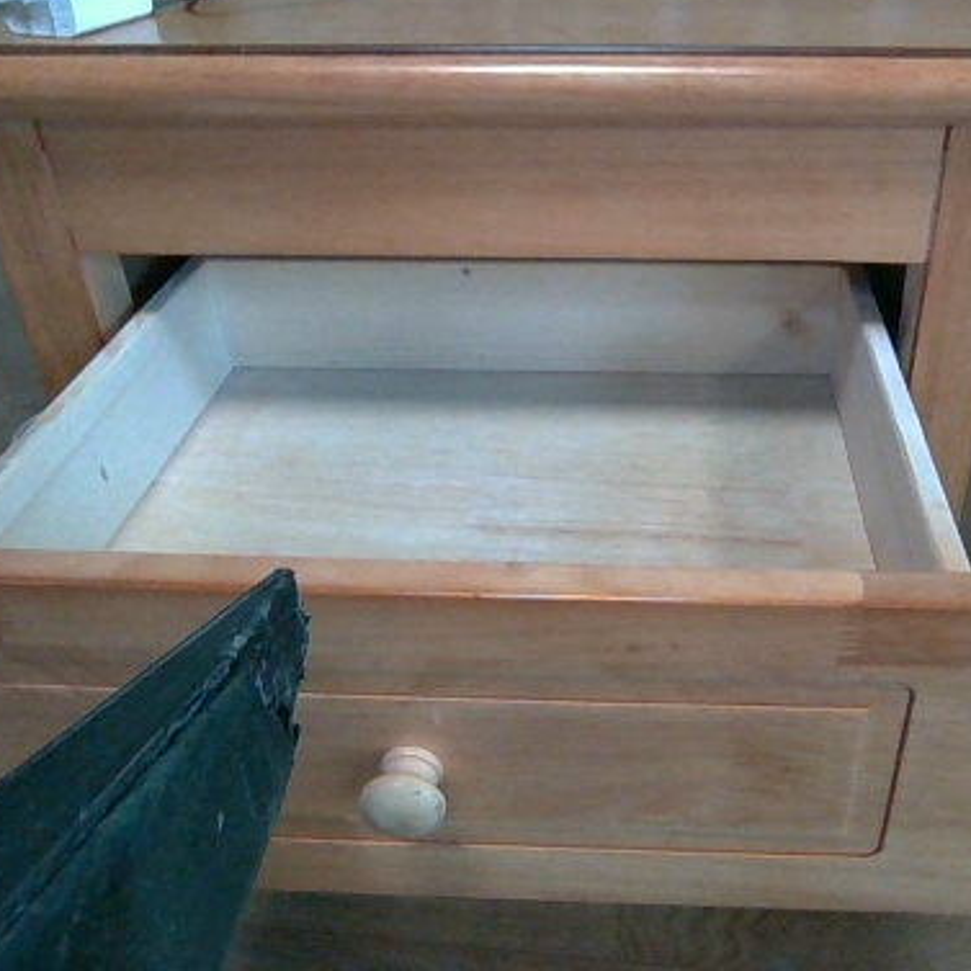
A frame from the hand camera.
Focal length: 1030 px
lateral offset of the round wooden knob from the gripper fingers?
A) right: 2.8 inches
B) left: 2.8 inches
B
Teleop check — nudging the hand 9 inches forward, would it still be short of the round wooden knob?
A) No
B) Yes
A
